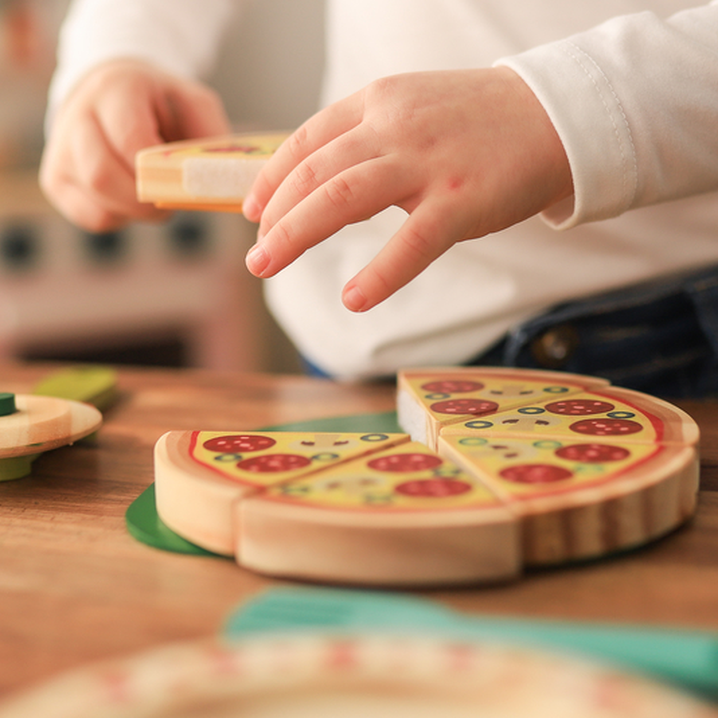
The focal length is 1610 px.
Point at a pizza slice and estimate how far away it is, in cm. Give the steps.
Position in the image: (379, 525)
Edge pixels: (237, 522), (518, 527)
Size in the image = √((518 - 237)² + (527 - 522)²) = 281 px
Real size ≈ 7.7 cm
Distance from the camera = focal length · real size / size in the image = 1610 · 7.7 / 281 = 44.1 cm
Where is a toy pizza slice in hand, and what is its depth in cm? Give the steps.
Position in the image: (203, 171)
Edge pixels: (136, 186), (288, 135)
Size in the image = √((288 - 136)² + (186 - 135)²) = 160 px
Real size ≈ 5.8 cm
Distance from the camera = focal length · real size / size in the image = 1610 · 5.8 / 160 = 58.4 cm
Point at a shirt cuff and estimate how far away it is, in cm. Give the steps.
Position in the image: (582, 131)
Edge pixels: (551, 42), (611, 217)
Size in the image = √((611 - 551)² + (217 - 42)²) = 185 px
Real size ≈ 6.1 cm
Distance from the camera = focal length · real size / size in the image = 1610 · 6.1 / 185 = 53.1 cm
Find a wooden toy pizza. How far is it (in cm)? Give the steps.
Position in the image: (440, 484)
Edge pixels: (160, 508), (697, 459)
Size in the image = √((697 - 160)² + (508 - 459)²) = 539 px
Real size ≈ 15.7 cm
Distance from the camera = focal length · real size / size in the image = 1610 · 15.7 / 539 = 46.9 cm
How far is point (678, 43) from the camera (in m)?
0.548
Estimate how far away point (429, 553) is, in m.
0.434
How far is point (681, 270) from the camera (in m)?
0.709
